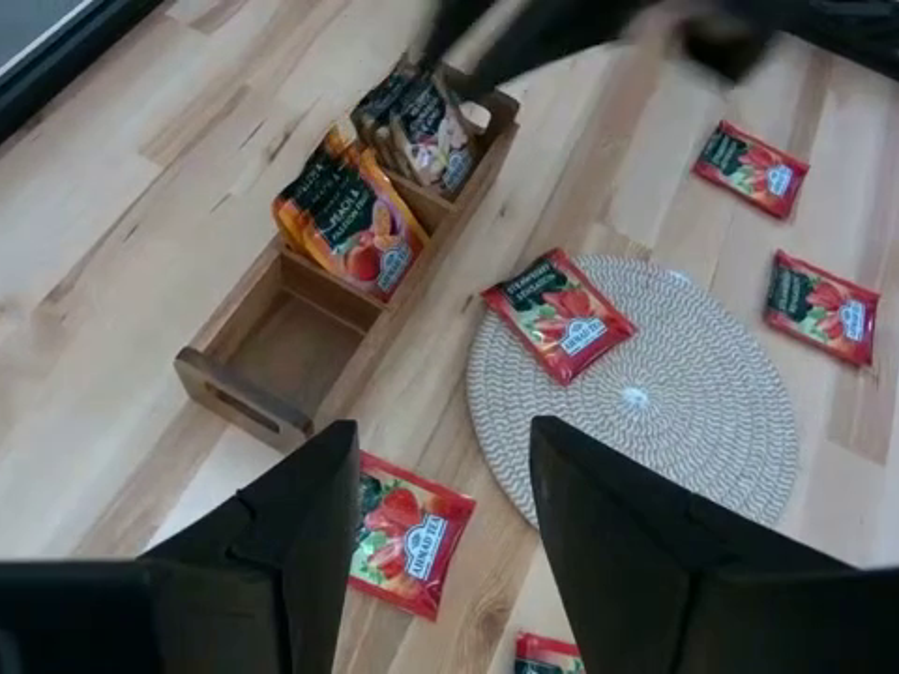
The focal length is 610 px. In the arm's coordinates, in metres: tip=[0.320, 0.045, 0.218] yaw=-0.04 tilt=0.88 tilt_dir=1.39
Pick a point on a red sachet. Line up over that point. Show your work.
Red sachet: at (562, 317)
Where the gripper would land: (344, 601)
Error right in the picture ≈ 0.122 m
Error up in the picture ≈ 0.156 m
Picture right, in the arm's axes = (cos(yaw), sin(yaw)) = (cos(-0.04), sin(-0.04)) = (0.999, -0.040)
Picture up, in the arm's axes = (-sin(yaw), cos(yaw)) = (0.040, 0.999)
Move = error right · picture right + error up · picture up = 0.122 · (0.999, -0.040) + 0.156 · (0.040, 0.999) = (0.128, 0.151) m
Goal = tip + move = (0.320, 0.045) + (0.128, 0.151) = (0.448, 0.196) m
Length of the move = √(0.128² + 0.151²) = 0.198 m
Lined up before moving (within 0.02 m)? 0.198 ≥ 0.02, so no
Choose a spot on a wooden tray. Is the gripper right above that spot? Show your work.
Wooden tray: at (280, 362)
Where the gripper would land: (344, 601)
Error right in the picture ≈ -0.041 m
Error up in the picture ≈ 0.121 m
Picture right, in the arm's axes = (cos(yaw), sin(yaw)) = (cos(-0.04), sin(-0.04)) = (0.999, -0.040)
Picture up, in the arm's axes = (-sin(yaw), cos(yaw)) = (0.040, 0.999)
Move = error right · picture right + error up · picture up = -0.041 · (0.999, -0.040) + 0.121 · (0.040, 0.999) = (-0.036, 0.123) m
Goal = tip + move = (0.320, 0.045) + (-0.036, 0.123) = (0.284, 0.168) m
Length of the move = √((-0.036)² + 0.123²) = 0.128 m
Lined up (within 0.02 m)? 0.128 ≥ 0.02, so no
